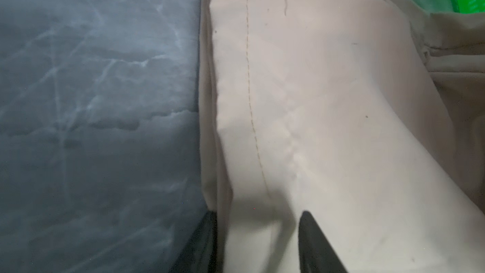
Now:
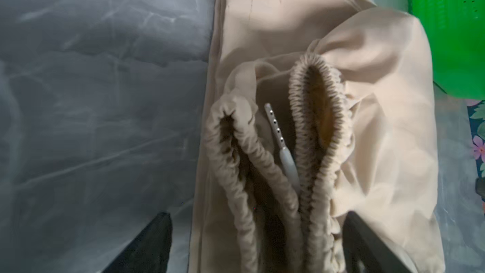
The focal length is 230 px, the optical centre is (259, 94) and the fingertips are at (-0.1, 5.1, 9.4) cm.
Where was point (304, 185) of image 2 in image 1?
out of view
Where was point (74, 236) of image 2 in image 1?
out of view
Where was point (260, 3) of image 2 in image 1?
[259, 21]
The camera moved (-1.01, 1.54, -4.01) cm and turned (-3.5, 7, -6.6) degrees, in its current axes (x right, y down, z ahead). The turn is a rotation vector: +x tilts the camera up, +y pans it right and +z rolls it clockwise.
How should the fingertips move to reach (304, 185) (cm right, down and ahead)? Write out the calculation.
Match in image 1: out of view, so can't triangulate
Depth by eye ≈ 10.1 cm
Right of the camera ≈ 2.0 cm
Down from the camera ≈ 3.8 cm
From the fingertips = (right, down, depth) - fingertips = (2.0, 3.8, 10.1) - (-0.1, 5.1, 9.4) = (2.1, -1.3, 0.7) cm
Would the fingertips close on that exact spot? maybe
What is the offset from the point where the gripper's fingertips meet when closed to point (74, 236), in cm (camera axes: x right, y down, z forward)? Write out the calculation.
Match in image 1: out of view, so can't triangulate
Depth by eye ≈ 9.6 cm
Right of the camera ≈ -7.7 cm
Down from the camera ≈ 5.6 cm
From the fingertips = (right, down, depth) - fingertips = (-7.7, 5.6, 9.6) - (-0.1, 5.1, 9.4) = (-7.6, 0.5, 0.2) cm
Would the fingertips close on that exact spot? no
